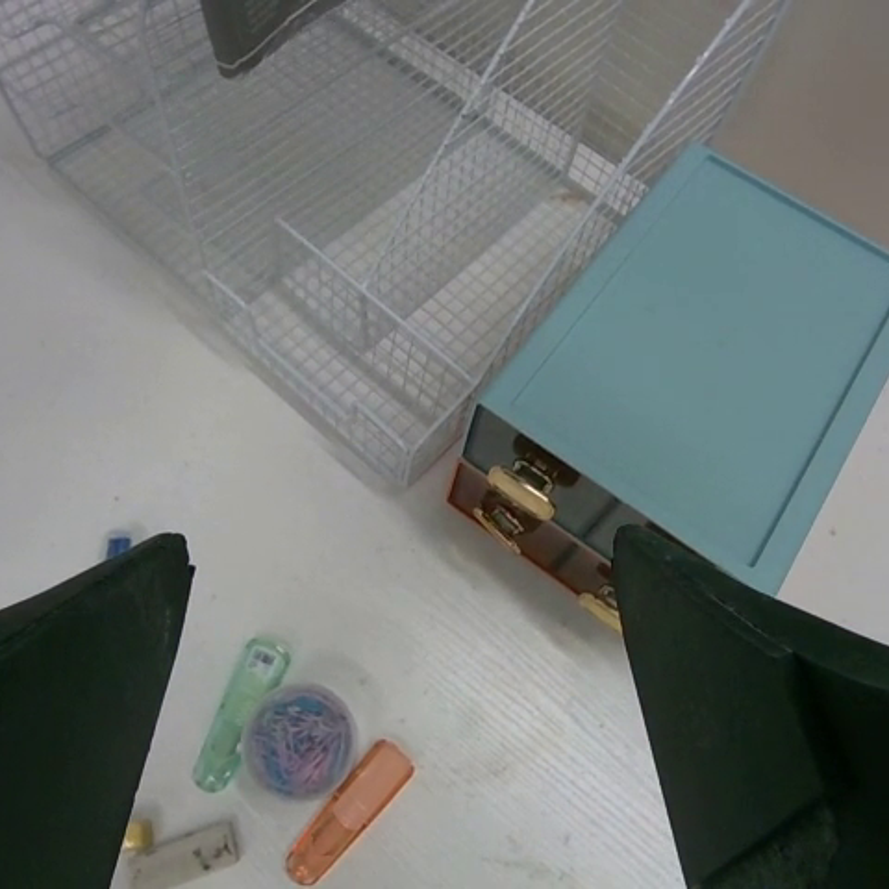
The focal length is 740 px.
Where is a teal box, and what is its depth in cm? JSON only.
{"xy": [691, 397], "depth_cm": 36.6}
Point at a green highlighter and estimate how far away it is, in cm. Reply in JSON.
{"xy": [260, 671], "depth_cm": 42.1}
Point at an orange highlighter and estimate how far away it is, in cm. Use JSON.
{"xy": [382, 773], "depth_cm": 40.6}
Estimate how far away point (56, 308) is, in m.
0.527
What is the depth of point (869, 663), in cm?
7.7
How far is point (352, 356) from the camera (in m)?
0.528
